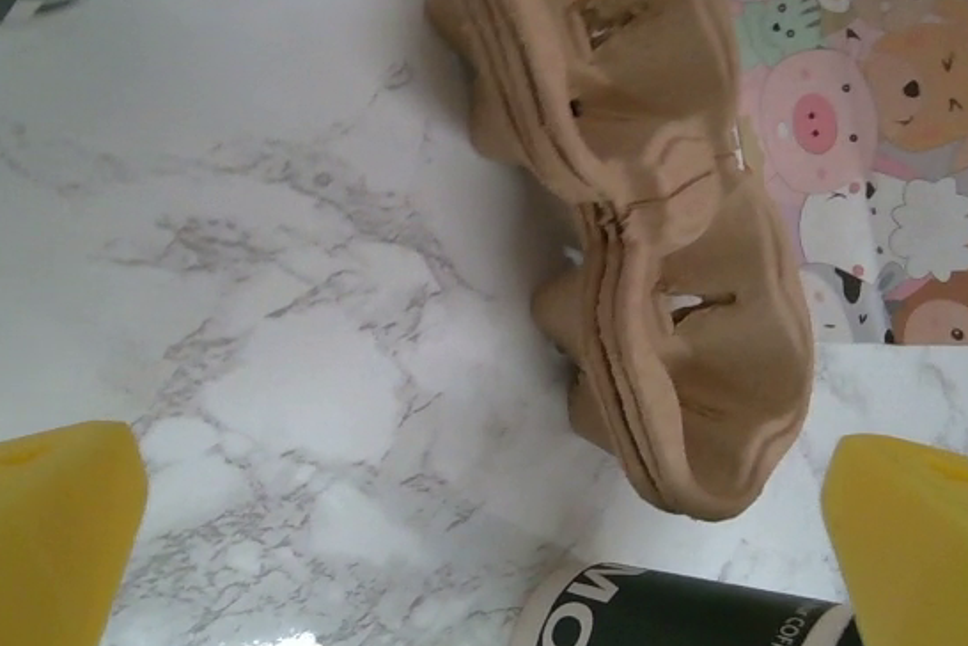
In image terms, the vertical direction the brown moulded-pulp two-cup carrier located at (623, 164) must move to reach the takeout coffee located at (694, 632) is down.
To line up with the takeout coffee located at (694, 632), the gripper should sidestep right.
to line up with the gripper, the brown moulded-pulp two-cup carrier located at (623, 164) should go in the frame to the left.
